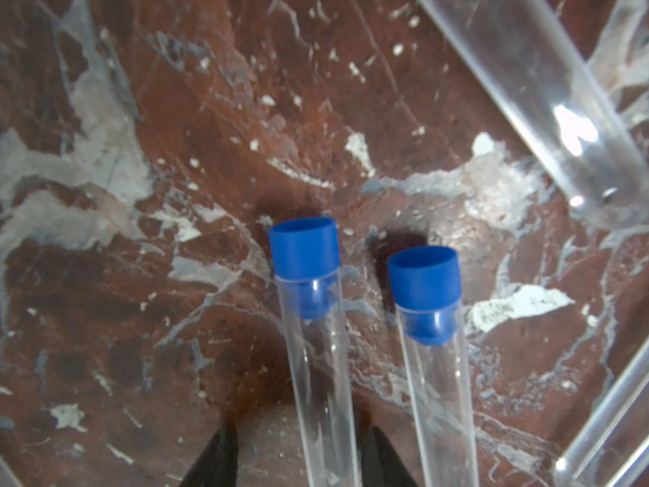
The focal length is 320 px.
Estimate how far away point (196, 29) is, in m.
0.068
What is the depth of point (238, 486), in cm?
10.2
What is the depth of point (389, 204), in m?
0.079
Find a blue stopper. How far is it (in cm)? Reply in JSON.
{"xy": [423, 270], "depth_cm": 6.9}
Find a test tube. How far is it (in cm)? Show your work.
Location: (311, 373)
Edge pixels: (293, 388), (349, 381)
Span in the image = sqrt((349 - 293)^2 + (388 - 381)^2) = 56 px
Real span: about 1.6 cm
Depth = focal length * real span / span in the image = 320 * 1.6 / 56 = 9.1 cm
